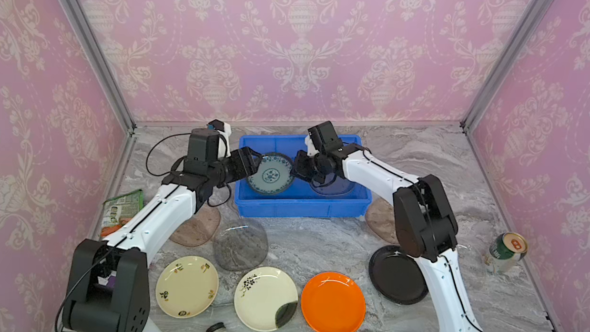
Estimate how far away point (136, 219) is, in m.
0.534
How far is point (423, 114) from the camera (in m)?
1.249
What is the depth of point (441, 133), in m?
1.212
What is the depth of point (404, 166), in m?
1.132
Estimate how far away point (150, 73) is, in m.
1.115
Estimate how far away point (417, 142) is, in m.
1.189
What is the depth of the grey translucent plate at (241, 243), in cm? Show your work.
Real size ~ 14.8 cm
Edges: (213, 243), (269, 243)
Size in pixels = 269 - 213 = 56 px
Focal length ~ 350 px
Distance = focal length * real size / size in pixels = 350 * 14.8 / 56 = 92.5 cm
